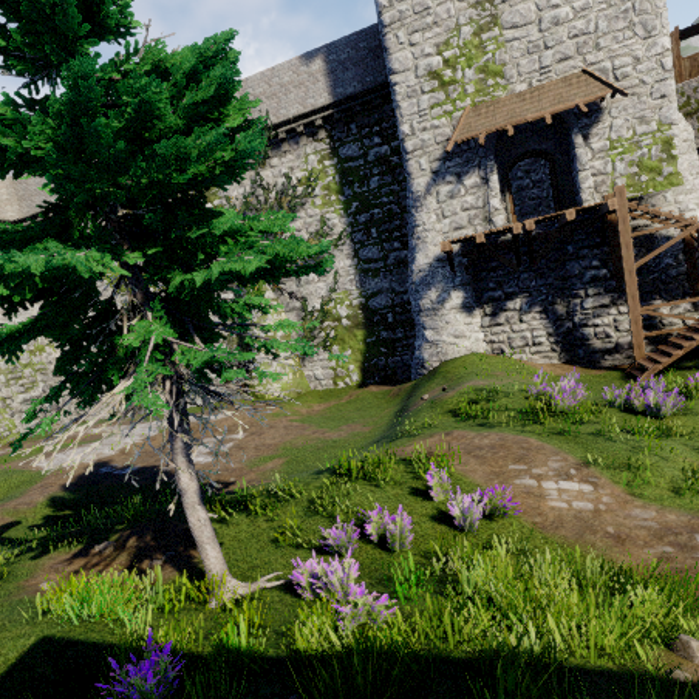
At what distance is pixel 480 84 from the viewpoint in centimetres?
2065

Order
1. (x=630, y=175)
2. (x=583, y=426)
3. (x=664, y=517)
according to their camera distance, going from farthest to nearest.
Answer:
1. (x=630, y=175)
2. (x=583, y=426)
3. (x=664, y=517)

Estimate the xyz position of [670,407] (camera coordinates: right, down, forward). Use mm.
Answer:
(7953, 1496, 12520)

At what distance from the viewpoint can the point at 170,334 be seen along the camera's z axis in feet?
20.2

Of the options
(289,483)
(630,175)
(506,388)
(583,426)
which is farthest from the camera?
(630,175)

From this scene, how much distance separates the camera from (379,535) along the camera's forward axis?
8.13 m

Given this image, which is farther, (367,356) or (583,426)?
(367,356)

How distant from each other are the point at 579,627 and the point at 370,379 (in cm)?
2166

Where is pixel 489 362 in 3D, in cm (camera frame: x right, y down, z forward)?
(549, 60, 1975)

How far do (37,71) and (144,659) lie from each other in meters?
7.70

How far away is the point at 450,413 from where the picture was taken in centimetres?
1445

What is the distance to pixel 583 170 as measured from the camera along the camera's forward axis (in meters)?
19.8

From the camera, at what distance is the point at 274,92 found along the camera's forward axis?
83.7 ft

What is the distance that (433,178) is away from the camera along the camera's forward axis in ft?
70.6

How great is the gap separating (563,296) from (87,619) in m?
20.1

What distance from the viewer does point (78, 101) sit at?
4956 mm

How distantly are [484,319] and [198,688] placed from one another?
1958 cm

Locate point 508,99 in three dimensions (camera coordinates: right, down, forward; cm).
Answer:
(610, -954, 2032)

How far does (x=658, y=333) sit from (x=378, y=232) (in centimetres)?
1309

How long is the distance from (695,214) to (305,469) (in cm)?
1696

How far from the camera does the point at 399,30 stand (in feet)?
69.7

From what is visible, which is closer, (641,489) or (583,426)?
(641,489)

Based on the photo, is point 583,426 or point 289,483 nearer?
point 289,483
